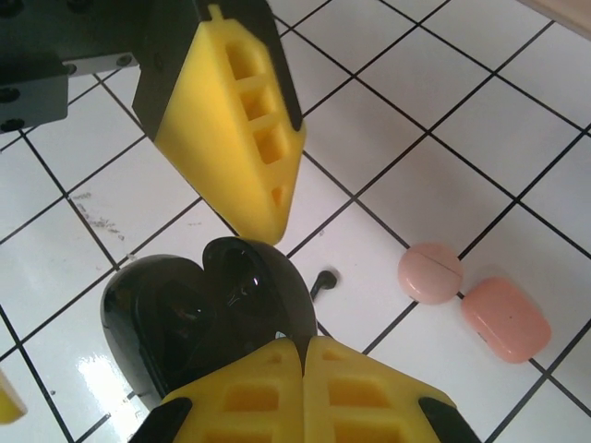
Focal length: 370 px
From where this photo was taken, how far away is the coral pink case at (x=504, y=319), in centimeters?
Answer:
approximately 26.4 centimeters
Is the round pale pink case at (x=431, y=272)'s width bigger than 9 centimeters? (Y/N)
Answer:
N
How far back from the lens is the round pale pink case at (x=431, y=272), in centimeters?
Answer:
approximately 28.1 centimeters
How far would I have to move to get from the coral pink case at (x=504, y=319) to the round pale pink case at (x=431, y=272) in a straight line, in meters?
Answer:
approximately 0.060 meters
